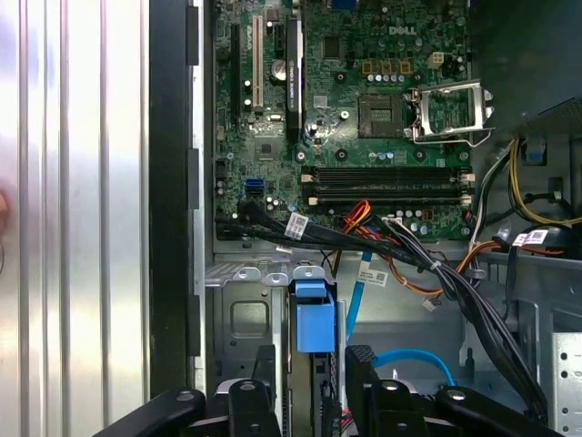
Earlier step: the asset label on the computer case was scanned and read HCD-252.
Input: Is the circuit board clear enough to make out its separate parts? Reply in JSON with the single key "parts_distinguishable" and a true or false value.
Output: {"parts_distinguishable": true}
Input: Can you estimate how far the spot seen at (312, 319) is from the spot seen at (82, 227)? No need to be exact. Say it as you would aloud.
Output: Twenty-seven centimetres
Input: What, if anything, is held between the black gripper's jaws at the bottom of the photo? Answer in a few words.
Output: Nothing, as far as visible
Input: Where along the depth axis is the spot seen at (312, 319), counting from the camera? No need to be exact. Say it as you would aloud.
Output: Twenty centimetres
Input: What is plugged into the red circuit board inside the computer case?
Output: The circuit board is green, not red, and it has memory sticks and cables plugged into it.
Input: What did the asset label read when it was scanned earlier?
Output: The asset label read HCD-252.
